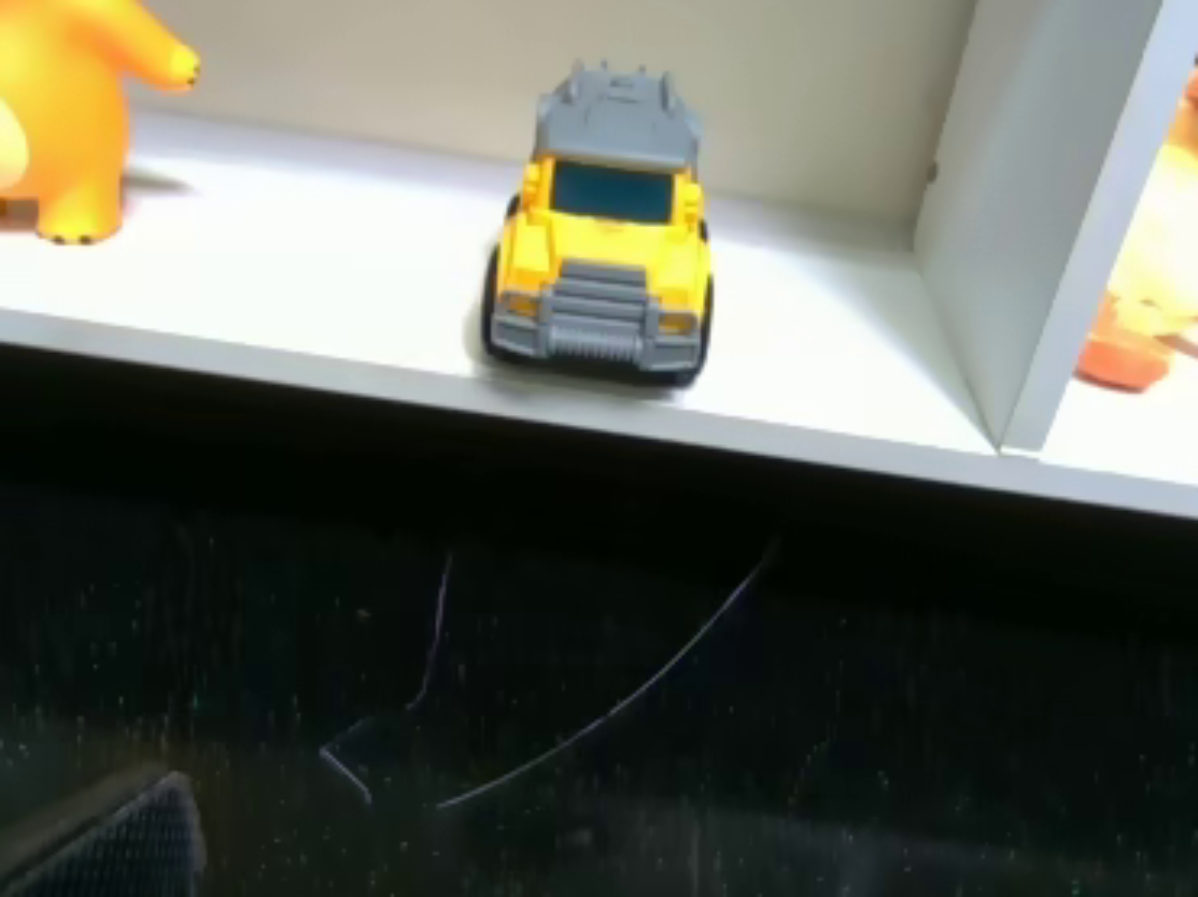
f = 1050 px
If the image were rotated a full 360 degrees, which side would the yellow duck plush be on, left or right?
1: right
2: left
1
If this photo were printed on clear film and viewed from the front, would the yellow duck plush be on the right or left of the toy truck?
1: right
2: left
1
